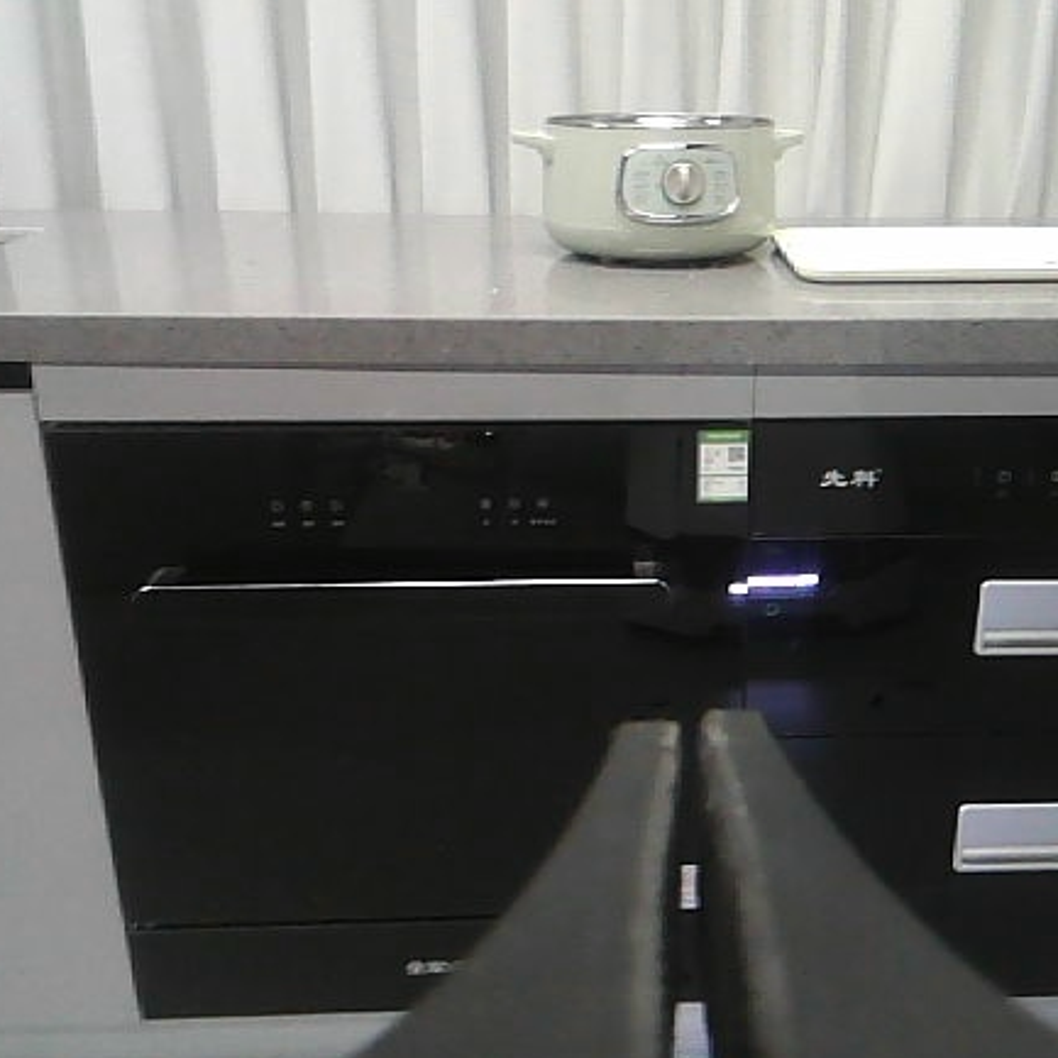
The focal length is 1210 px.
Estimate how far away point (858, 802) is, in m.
1.18
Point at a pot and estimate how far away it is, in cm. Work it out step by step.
Pixel: (641, 184)
Edges: (543, 186), (773, 186)
Apparent size = 773 - 543 = 230 px
Physical size ~ 23.3 cm
Depth = focal length * physical size / apparent size = 1210 * 23.3 / 230 = 122.6 cm
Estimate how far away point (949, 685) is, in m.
1.14
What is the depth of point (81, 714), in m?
1.09
